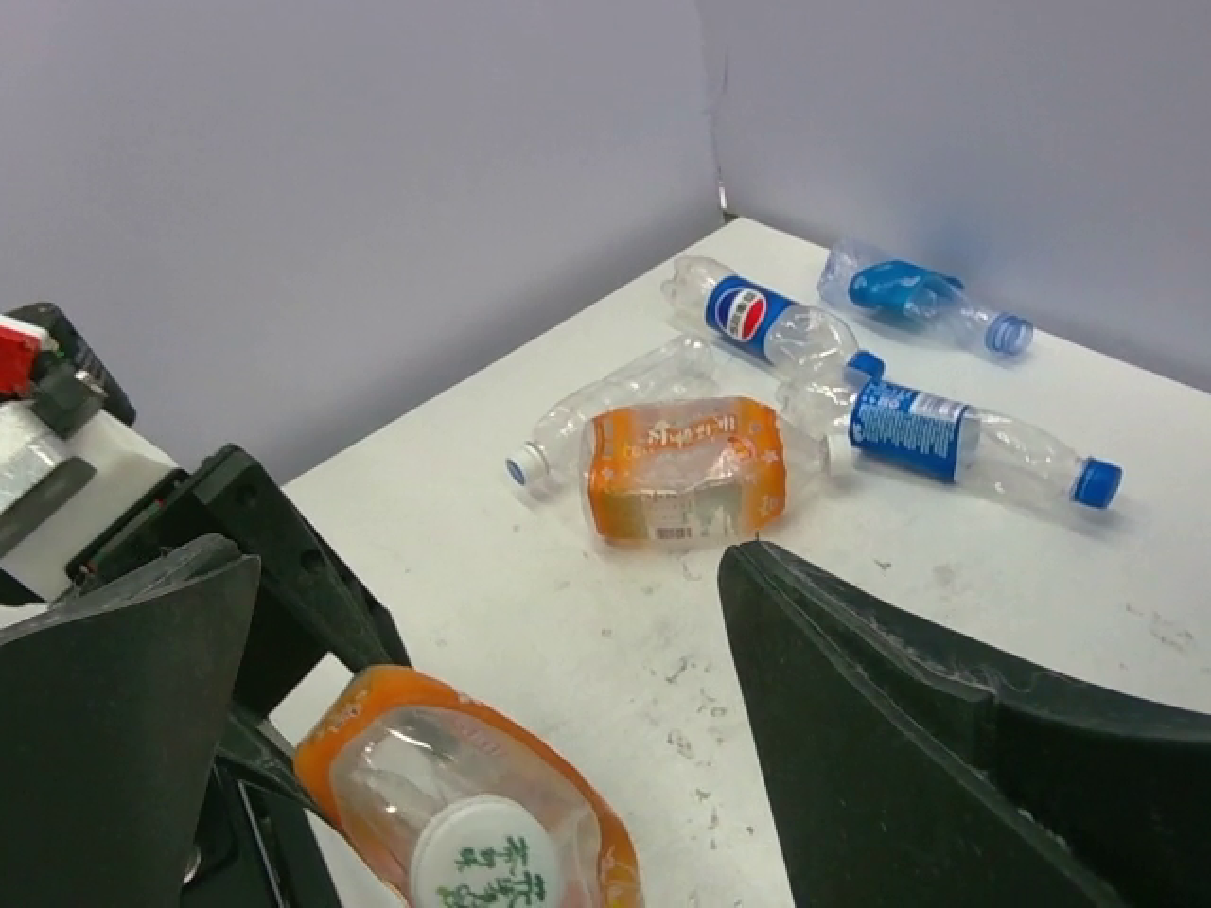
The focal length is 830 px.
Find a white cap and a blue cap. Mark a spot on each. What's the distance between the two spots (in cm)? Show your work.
White cap: at (481, 850), depth: about 18.0 cm
Blue cap: at (1100, 473), depth: about 51.7 cm
Gap across the image: about 39.3 cm
Depth gap = 51.7 - 18.0 = 33.7 cm
Straight-line distance = sqrt(gap across the image^2 + depth gap^2) = sqrt(39.3^2 + 33.7^2) = 51.8 cm
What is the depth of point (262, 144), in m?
0.702
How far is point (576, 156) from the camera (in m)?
0.860
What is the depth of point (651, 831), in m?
0.479
